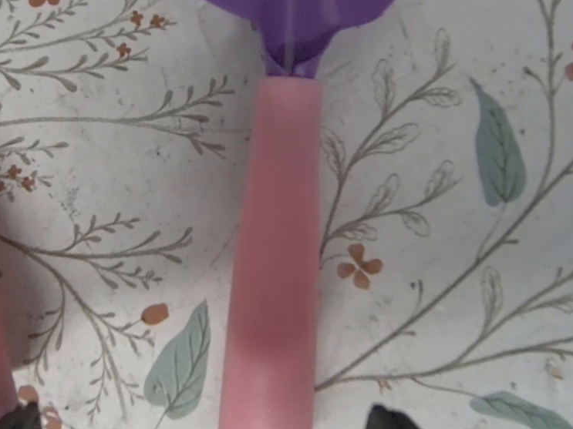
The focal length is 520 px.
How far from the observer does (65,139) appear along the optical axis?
15.3cm

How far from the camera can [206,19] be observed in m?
0.154

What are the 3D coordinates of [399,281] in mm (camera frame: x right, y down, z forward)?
(32, 17, 164)

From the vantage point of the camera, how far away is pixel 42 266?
155 mm

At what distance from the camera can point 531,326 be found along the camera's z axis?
168 mm

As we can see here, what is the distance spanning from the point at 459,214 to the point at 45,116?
0.130 m

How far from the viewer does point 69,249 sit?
0.155 m

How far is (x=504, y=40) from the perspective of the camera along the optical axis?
162 mm

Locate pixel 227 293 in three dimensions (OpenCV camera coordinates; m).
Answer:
(-0.019, 0.022, 0.160)

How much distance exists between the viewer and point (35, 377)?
0.157 metres

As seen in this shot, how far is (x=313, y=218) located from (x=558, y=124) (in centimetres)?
8.1

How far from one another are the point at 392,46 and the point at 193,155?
6.8 centimetres

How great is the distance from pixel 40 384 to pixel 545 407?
0.149 meters

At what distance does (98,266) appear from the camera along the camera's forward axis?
0.156m

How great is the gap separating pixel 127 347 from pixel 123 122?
6.4 centimetres

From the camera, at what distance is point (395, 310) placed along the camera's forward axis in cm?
16.5

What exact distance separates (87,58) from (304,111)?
73mm

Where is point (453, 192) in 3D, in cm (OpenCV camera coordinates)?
(4.8, -0.7, 16.4)
